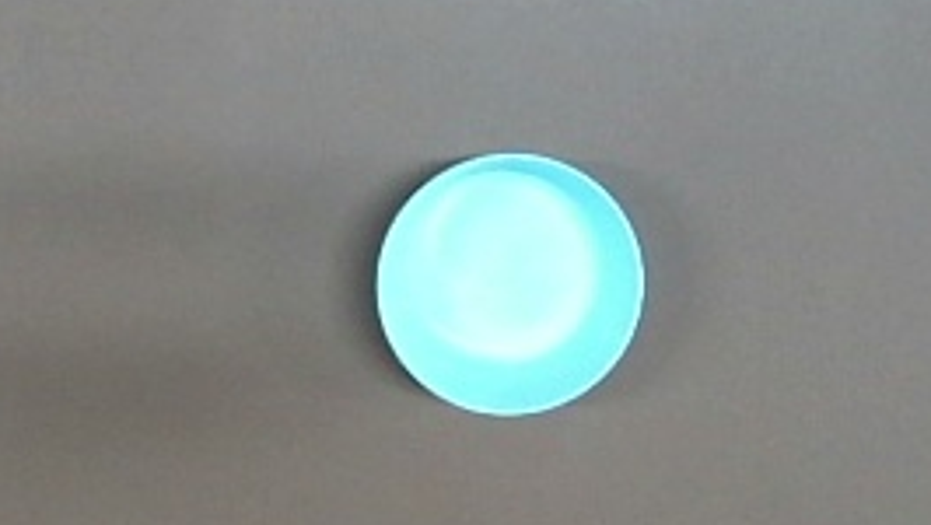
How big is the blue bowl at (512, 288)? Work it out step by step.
Real span: about 12.6 cm
Opposite edges: (372, 285), (645, 285)
Span in pixels = 645 - 372 = 273 px
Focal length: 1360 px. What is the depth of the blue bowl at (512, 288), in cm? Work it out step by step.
Depth = focal length * real span / span in pixels = 1360 * 12.6 / 273 = 62.8 cm
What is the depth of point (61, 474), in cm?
66.6
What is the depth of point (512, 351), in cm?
64.4
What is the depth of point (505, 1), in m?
0.64
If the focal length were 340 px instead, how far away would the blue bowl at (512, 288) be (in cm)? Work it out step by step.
Depth = focal length * real span / span in pixels = 340 * 12.6 / 273 = 15.7 cm
